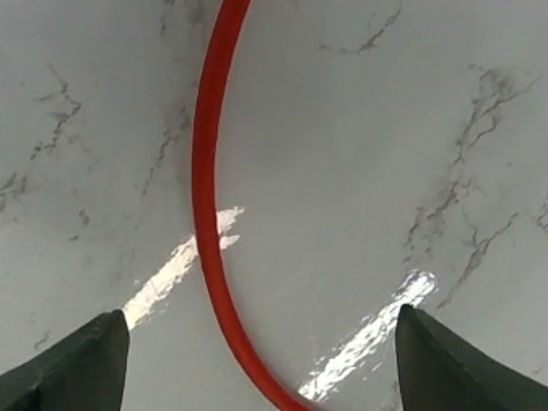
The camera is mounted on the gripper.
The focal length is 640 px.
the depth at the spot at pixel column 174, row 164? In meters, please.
0.165
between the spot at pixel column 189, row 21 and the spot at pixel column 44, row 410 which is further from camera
spot at pixel column 189, row 21
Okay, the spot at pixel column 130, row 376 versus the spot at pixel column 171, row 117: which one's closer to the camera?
spot at pixel column 171, row 117
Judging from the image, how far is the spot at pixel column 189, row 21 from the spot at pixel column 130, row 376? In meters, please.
0.103
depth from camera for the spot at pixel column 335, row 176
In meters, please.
0.176
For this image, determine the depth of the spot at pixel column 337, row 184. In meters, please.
0.177
